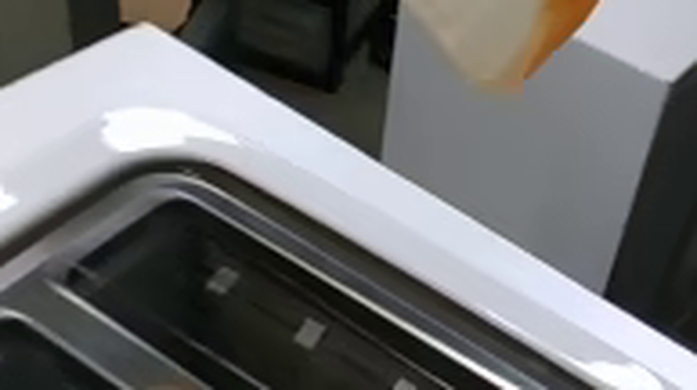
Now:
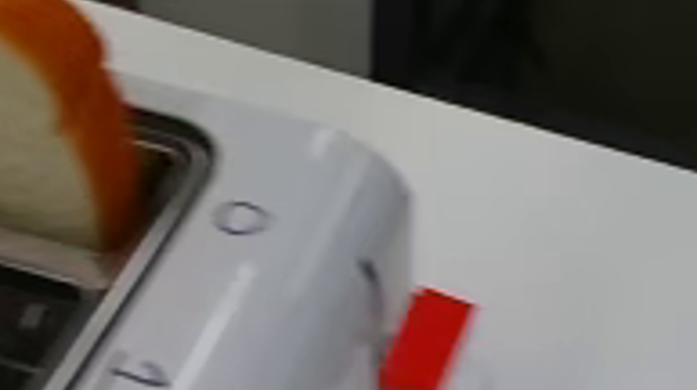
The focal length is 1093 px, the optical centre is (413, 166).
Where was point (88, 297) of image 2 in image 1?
out of view
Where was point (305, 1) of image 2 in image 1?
[542, 214]
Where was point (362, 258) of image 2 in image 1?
out of view
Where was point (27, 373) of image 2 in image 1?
out of view
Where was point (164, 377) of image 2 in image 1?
out of view
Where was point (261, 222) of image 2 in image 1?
out of view
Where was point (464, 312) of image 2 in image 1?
out of view
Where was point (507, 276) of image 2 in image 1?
out of view
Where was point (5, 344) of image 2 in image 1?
out of view
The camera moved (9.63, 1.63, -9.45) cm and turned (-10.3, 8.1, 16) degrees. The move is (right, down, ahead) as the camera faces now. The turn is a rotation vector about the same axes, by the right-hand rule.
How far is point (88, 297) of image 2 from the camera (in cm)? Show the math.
Same point in image 1: out of view, so can't triangulate
Estimated depth ≈ 27.9 cm
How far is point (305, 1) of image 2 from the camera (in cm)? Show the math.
Same point in image 1: (542, 214)
Lens distortion: small
Without the rotation = (542, 214) rotated by (10.3, -8.1, -16) degrees = (370, 3)
Shift in x = 370 − 305 = 65 px
Pixels from centre = 370 − 413 = -43 px
Depth = (focal length × move right − pixels from centre × move ahead) ÷ shift = (1093 × 9.63 − (-43) × (-9.45)) ÷ 65 = (10525.59 − 406.35) ÷ 65 = 10119.24 ÷ 65 = 155.7 cm
